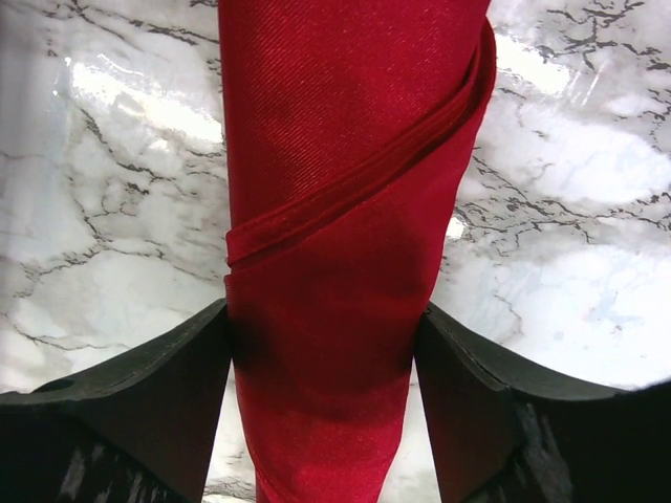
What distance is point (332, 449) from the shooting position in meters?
0.146

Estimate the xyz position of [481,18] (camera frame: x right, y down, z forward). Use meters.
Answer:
(0.030, -0.050, 0.086)

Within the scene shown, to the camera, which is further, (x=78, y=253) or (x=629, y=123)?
(x=78, y=253)

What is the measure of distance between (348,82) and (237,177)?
36mm

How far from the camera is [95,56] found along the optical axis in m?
0.110

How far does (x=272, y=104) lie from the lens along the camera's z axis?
8.6cm

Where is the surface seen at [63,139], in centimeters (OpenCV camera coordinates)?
(-8.2, -3.4, 12.2)

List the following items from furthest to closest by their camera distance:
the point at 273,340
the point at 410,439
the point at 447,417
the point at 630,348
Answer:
the point at 410,439 > the point at 630,348 > the point at 273,340 > the point at 447,417

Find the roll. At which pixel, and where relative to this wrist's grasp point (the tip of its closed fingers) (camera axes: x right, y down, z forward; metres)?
[347,210], offset (0.008, -0.030, -0.052)

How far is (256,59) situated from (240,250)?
0.047 metres

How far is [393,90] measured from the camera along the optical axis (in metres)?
0.085

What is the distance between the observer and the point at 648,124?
11.8cm

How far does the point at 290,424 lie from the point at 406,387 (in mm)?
42

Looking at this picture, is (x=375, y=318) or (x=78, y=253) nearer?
(x=375, y=318)

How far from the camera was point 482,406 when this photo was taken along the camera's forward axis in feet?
0.248

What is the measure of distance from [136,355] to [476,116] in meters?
0.095

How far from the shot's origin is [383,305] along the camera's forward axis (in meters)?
0.115

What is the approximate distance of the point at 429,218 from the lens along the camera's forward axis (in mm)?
106
